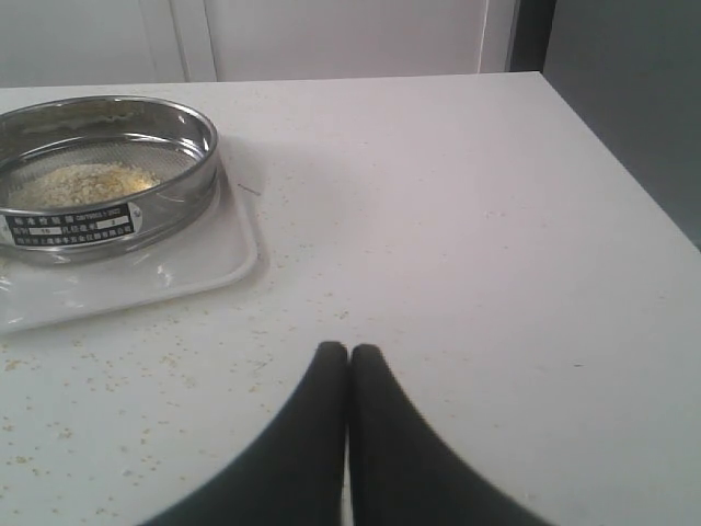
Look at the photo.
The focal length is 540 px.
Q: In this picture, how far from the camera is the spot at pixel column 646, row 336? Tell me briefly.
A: The spot at pixel column 646, row 336 sits about 0.329 m away.
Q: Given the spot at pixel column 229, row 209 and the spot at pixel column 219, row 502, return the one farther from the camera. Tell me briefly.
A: The spot at pixel column 229, row 209 is deeper.
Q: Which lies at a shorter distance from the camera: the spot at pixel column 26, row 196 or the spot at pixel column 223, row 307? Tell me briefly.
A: The spot at pixel column 223, row 307, it seems.
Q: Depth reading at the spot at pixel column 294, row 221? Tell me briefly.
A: 0.439 m from the camera.
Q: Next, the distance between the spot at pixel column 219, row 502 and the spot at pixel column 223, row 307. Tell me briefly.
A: Roughly 0.308 m in a straight line.
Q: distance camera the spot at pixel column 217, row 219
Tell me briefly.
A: Estimated at 0.440 m.
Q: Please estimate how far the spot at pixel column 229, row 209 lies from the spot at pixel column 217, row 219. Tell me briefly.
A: Just about 0.016 m.
